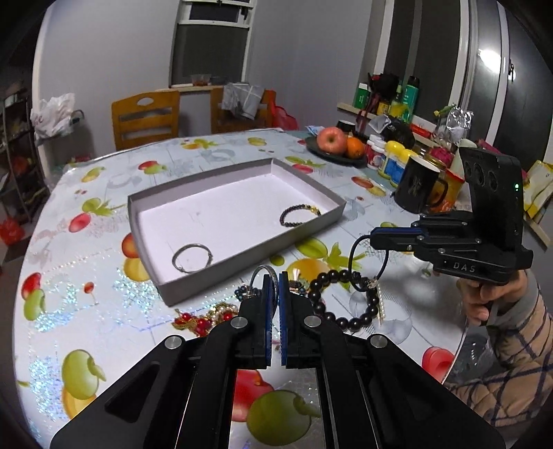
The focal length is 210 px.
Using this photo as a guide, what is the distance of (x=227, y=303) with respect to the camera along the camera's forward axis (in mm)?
207

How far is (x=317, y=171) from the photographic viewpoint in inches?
19.85

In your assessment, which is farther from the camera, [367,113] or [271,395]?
[367,113]

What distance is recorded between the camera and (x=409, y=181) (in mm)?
398

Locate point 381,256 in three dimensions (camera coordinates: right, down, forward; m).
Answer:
(0.159, 0.043, 0.294)

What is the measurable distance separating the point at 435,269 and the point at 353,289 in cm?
11.6

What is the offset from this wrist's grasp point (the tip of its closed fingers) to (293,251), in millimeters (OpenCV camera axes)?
(23, -4, 150)

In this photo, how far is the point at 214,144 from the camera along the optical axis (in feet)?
1.881

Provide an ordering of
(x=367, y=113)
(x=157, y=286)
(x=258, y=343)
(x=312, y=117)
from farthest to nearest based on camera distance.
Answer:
(x=312, y=117), (x=367, y=113), (x=157, y=286), (x=258, y=343)

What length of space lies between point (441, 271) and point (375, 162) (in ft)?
1.746

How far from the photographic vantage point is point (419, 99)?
29.86 inches

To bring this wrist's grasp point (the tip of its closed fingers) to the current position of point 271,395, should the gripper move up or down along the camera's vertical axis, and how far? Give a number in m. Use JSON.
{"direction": "down", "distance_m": 0.107}

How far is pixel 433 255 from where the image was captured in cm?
14.1

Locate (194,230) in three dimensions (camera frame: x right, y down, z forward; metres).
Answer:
(-0.115, 0.003, 0.281)

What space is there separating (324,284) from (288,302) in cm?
15.3

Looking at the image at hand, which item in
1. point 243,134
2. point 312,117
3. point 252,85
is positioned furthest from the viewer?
point 312,117

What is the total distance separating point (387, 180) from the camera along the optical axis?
21.88 inches

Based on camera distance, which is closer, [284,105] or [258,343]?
[258,343]

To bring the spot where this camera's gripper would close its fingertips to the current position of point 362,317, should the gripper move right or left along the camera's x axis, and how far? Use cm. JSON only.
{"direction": "right", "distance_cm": 9.1}

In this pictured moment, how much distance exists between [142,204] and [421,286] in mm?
447

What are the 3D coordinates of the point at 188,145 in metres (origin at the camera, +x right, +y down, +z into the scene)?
(-0.259, -0.243, 0.550)

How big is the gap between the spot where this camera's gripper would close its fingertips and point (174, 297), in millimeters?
121

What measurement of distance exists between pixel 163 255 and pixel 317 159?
48.0 centimetres

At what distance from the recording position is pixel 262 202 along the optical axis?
14.07 inches

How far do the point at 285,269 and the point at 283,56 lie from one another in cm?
161.5

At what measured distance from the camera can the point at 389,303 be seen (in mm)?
228

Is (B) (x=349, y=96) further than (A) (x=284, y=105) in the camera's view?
No
